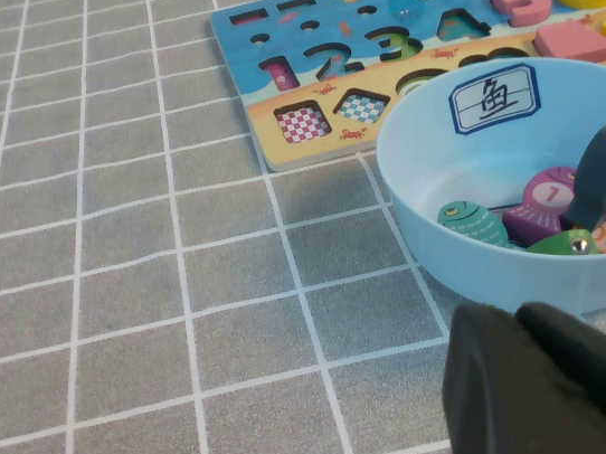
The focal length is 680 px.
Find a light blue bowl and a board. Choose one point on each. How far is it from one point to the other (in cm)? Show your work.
Light blue bowl: at (447, 147), depth ≈ 32.3 cm
Board: at (323, 57), depth ≈ 43.9 cm
Offset in the image plane ≈ 8.3 cm
Depth offset = 43.9 − 32.3 = 11.6 cm
Distance = √(offset in the image plane² + depth offset²) = √(8.3² + 11.6²) = 14.3 cm
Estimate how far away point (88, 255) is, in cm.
34.1
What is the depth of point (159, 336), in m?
0.294
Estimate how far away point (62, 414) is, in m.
0.274
